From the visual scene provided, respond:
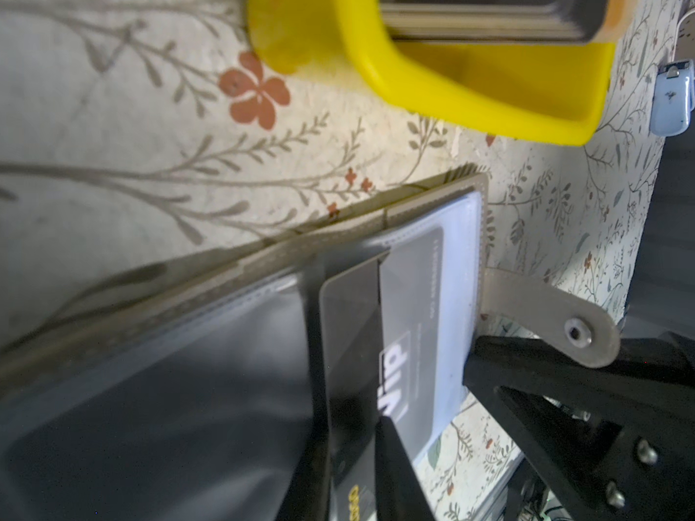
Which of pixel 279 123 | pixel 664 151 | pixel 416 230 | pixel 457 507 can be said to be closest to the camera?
pixel 279 123

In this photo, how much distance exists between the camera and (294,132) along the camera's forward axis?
0.247ft

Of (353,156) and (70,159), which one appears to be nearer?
(70,159)

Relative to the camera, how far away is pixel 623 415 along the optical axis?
0.369ft

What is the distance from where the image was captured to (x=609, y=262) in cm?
34.2

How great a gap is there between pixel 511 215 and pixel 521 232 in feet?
0.055

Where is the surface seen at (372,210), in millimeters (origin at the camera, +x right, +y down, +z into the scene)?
(7, -14, 97)

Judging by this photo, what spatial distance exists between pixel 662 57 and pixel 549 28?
376 mm

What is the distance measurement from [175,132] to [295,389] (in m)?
0.059

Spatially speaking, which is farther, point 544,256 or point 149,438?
point 544,256

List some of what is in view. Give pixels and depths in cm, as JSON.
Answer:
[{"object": "black VIP credit card", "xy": [353, 330], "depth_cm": 8.9}]

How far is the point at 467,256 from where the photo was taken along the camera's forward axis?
128mm

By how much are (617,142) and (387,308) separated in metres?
0.285

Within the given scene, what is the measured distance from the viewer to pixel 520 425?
5.51 inches

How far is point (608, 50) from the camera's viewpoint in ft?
0.275

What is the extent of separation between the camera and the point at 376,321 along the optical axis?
0.095 metres

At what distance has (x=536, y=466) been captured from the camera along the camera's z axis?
138 millimetres

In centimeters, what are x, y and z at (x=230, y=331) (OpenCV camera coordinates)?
(-2.4, 1.4, 6.8)
